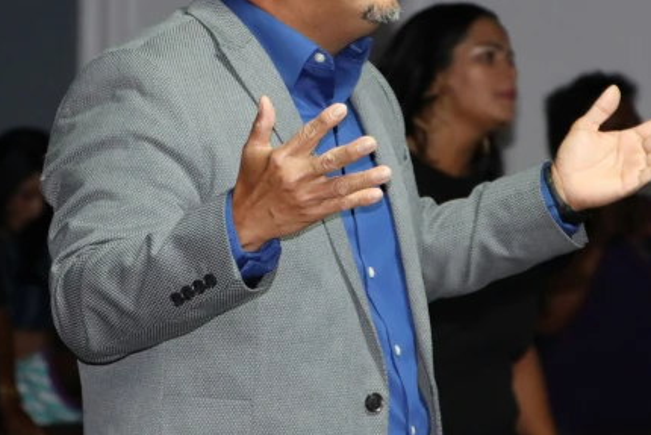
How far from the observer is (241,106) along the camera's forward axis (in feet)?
13.2

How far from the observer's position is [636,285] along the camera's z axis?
9275 mm

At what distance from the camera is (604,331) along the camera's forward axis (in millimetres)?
9092

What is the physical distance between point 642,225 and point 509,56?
8.76ft

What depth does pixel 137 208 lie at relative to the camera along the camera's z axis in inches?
147

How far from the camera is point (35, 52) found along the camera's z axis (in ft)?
42.8

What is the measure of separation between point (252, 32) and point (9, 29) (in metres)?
8.90

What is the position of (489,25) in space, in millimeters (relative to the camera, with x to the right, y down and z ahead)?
(342, -400, 7163)

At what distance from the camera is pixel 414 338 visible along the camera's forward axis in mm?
4205

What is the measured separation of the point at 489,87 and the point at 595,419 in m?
2.33

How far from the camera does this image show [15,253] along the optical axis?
10.2 meters

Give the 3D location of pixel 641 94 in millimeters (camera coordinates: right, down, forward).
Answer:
(1099, -427, 12009)

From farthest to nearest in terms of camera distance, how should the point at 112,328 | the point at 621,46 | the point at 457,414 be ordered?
the point at 621,46 > the point at 457,414 > the point at 112,328

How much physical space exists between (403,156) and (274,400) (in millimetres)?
763

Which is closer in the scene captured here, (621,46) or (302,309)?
(302,309)

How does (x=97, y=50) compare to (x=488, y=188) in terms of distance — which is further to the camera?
(x=97, y=50)

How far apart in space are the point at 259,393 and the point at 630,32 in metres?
8.40

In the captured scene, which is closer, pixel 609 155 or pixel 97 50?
pixel 609 155

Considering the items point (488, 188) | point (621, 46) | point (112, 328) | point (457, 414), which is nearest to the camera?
point (112, 328)

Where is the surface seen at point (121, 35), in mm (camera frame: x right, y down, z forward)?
(-766, -683, 12936)

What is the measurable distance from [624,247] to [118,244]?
5.86 m

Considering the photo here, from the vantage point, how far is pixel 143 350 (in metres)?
3.88

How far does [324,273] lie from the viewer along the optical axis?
3964 mm
